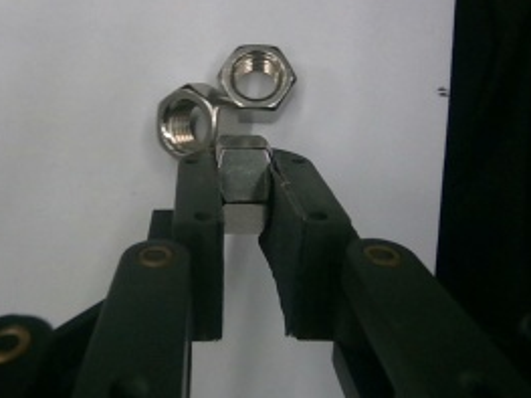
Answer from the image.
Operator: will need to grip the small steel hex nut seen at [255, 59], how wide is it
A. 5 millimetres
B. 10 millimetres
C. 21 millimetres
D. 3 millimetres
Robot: C
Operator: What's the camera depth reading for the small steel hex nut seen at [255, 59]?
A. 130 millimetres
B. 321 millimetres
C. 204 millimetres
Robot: A
